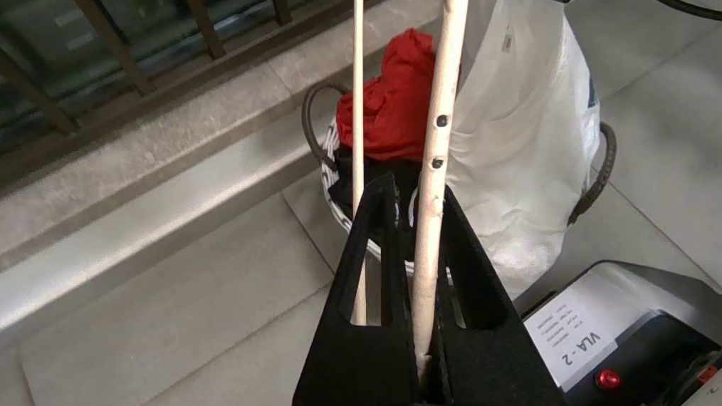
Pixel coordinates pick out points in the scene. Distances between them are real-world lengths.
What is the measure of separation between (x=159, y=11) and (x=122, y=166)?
0.256 metres

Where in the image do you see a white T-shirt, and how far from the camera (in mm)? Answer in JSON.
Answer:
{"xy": [520, 123], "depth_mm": 489}

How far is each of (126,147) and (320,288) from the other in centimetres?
45.3

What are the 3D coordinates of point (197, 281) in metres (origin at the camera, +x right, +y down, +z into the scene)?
(-0.345, 0.165, 0.970)

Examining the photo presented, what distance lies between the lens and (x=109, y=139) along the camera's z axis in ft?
2.563

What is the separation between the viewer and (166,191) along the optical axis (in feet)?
2.801

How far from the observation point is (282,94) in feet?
2.693

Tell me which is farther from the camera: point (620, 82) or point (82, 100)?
point (620, 82)

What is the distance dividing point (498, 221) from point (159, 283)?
29.13 inches

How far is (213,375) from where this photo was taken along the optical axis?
2.929ft

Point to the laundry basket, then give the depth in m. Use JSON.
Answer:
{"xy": [336, 181], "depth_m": 0.665}

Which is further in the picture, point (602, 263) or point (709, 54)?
point (709, 54)

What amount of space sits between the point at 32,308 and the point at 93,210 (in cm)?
30.4

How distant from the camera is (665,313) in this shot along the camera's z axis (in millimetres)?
651

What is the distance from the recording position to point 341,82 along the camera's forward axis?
2.786ft

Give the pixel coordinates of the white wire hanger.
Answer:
(438, 137)

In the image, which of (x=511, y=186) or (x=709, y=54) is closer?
(x=511, y=186)

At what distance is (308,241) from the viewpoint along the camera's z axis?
3.288 feet

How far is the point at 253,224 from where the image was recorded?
3.354ft

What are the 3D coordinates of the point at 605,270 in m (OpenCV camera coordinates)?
(0.362, 0.100, 0.679)
